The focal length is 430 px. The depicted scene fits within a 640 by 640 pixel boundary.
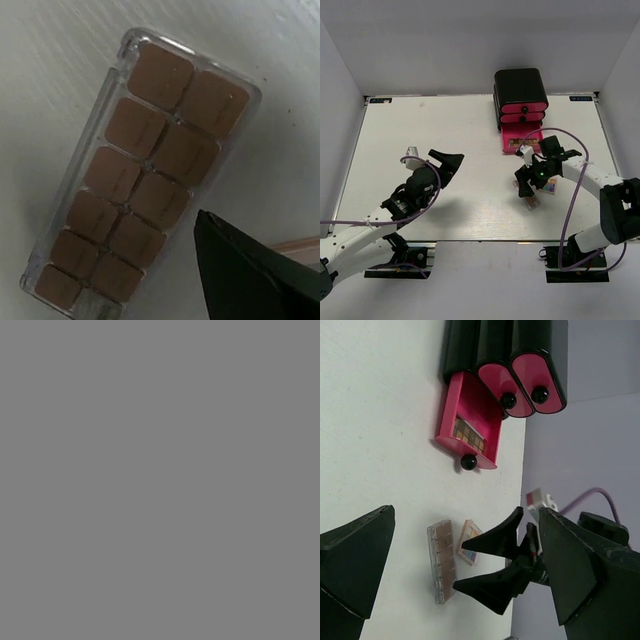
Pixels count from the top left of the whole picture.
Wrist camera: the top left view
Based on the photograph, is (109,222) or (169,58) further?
(109,222)

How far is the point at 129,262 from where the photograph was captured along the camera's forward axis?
0.178m

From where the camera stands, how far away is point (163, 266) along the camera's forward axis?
0.186 meters

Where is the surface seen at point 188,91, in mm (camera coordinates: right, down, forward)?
(9, -24, 152)

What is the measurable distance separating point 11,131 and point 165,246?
0.269ft

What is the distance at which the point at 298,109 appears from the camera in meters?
0.157

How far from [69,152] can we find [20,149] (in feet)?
0.076

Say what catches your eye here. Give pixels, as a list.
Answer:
- clear rectangular plastic palette (143,182)

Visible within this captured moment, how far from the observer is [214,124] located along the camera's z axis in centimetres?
15.4

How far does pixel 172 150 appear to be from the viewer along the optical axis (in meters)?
0.160

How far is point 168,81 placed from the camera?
0.152 m

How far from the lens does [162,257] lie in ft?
0.593

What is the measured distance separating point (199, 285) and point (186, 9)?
0.367ft

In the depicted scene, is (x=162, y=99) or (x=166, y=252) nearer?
(x=162, y=99)

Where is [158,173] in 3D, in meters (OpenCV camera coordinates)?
(-0.001, 0.005, 0.164)

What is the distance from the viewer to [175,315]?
0.635 ft

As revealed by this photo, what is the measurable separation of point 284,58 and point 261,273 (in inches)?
3.34
